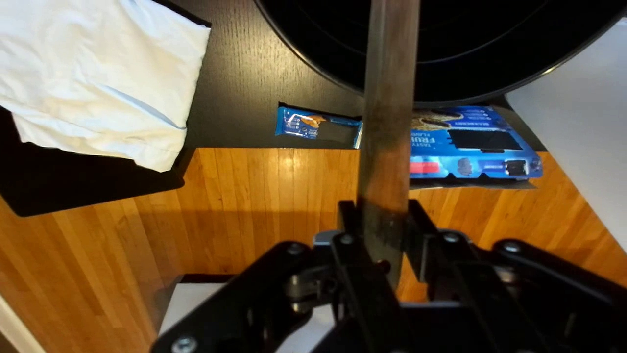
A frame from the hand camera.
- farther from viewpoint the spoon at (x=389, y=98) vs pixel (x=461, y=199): pixel (x=461, y=199)
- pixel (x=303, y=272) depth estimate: 4.5 inches
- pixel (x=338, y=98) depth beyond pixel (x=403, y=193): 15.5 inches
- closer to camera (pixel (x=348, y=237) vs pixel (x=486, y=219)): pixel (x=348, y=237)
